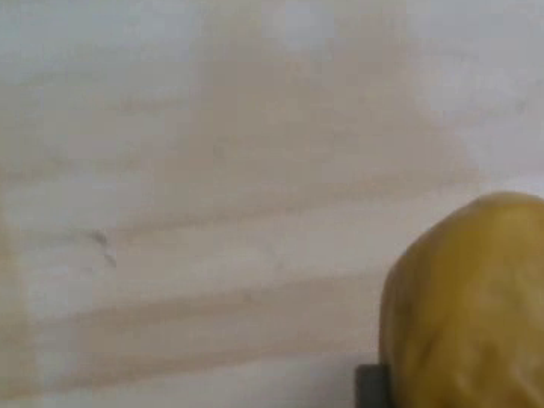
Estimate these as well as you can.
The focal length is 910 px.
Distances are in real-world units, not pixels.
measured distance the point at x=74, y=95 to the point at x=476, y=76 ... 139 mm
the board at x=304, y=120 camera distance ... 314 mm
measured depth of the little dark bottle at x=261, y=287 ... not found
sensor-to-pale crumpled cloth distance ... no pale crumpled cloth in view
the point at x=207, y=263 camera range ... 296 mm
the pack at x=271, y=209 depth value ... can't see any pack
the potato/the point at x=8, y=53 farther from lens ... the point at x=8, y=53
